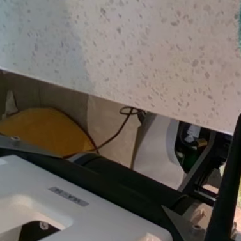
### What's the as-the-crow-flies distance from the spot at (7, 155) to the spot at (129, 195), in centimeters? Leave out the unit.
13.9

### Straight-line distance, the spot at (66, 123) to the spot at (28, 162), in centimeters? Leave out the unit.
116.3

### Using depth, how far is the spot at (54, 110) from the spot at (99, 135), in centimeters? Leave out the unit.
19.2

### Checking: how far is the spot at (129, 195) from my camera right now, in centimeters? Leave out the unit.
45.9

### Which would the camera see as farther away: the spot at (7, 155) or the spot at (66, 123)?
spot at (66, 123)

